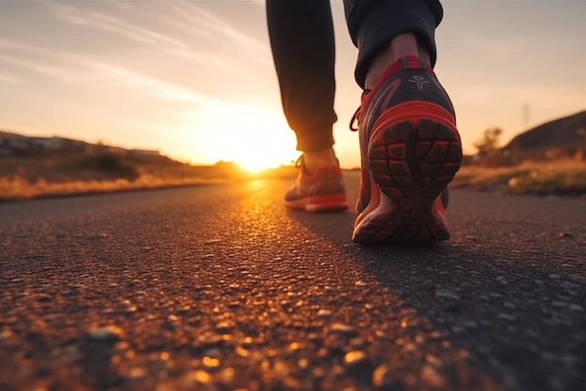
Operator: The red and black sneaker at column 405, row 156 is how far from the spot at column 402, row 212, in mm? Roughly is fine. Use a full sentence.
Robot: Measured in 3D, the distance from the spot at column 402, row 212 to the red and black sneaker at column 405, row 156 is 82 mm.
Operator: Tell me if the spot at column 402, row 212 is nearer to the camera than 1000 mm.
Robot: yep
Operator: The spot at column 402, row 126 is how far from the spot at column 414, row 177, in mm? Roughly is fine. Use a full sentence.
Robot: The Euclidean distance from the spot at column 414, row 177 to the spot at column 402, row 126 measures 59 mm.
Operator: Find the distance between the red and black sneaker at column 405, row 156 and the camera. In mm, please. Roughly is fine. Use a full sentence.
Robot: From the viewpoint of this photo, the red and black sneaker at column 405, row 156 is 587 mm away.
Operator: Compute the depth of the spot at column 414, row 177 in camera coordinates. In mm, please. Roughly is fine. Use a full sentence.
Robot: The distance from the camera to the spot at column 414, row 177 is 598 mm.
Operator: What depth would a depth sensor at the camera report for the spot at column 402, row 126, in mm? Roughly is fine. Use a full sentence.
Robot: The distance between the lens and the spot at column 402, row 126 is 585 mm.
